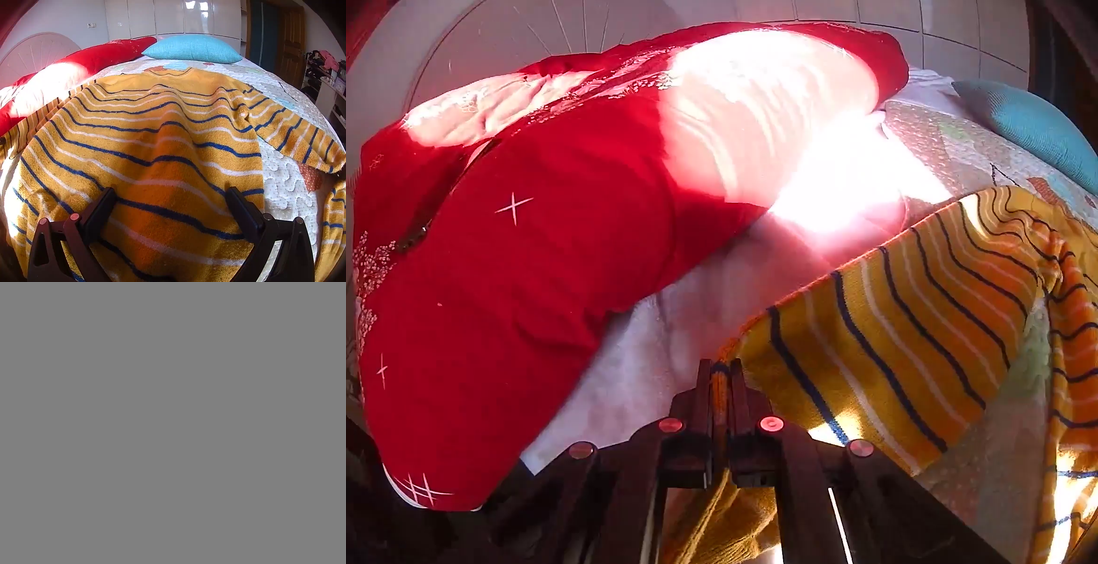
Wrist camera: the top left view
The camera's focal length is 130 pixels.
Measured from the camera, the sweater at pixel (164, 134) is 5 inches away.
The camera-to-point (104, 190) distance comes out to 4 inches.
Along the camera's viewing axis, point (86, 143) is 6 inches out.
